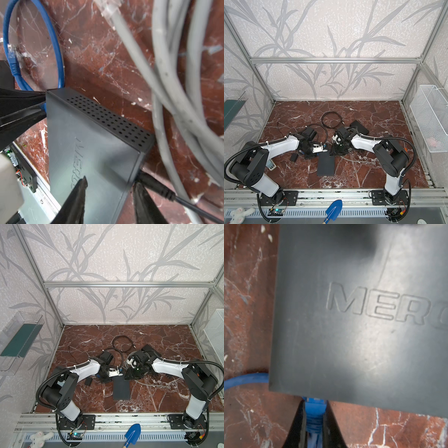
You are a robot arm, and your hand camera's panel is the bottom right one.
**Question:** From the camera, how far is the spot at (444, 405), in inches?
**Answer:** ~3 inches

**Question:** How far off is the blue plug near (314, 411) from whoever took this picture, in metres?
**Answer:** ~0.08 metres

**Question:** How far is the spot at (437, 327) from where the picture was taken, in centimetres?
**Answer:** ~7 centimetres

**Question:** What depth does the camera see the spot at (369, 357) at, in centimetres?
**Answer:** ~7 centimetres

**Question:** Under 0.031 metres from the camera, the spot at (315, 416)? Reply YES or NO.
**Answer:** NO

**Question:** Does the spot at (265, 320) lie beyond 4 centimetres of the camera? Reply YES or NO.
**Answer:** YES

